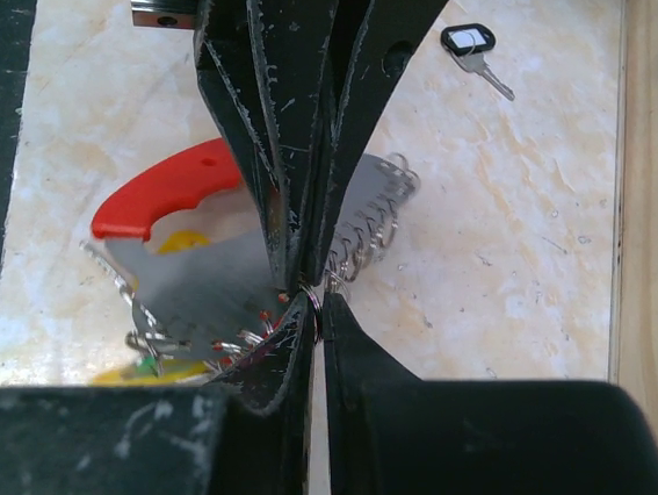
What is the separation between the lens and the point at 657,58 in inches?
12.61

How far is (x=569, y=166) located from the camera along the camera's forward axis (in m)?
0.301

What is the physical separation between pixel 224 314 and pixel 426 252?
4.59 inches

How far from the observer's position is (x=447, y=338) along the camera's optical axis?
23.1cm

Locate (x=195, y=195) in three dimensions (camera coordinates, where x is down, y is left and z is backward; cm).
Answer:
(-2.2, 5.8, -19.6)

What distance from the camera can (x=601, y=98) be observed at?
337 mm

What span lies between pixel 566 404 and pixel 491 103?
298mm

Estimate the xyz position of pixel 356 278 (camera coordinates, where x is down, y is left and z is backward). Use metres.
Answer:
(0.015, -0.014, -0.223)

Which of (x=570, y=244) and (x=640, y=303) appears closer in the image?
(x=640, y=303)

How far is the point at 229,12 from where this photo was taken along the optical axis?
0.389 feet

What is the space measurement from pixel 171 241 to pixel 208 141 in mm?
52

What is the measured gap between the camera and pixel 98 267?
19.0cm

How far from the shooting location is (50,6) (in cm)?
22.0

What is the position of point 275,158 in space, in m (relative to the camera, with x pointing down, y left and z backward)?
(-0.023, 0.014, -0.119)

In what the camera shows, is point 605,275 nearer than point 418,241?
No

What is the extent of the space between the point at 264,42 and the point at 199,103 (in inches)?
5.77

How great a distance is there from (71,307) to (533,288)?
0.233 m

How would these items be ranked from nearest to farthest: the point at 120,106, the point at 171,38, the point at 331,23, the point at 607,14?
the point at 331,23 → the point at 120,106 → the point at 171,38 → the point at 607,14

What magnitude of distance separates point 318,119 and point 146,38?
165 mm

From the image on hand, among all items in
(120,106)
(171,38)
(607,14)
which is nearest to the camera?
(120,106)

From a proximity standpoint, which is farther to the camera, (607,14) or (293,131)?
(607,14)

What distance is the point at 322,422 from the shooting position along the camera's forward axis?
0.198m

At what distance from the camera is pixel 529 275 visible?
261 millimetres
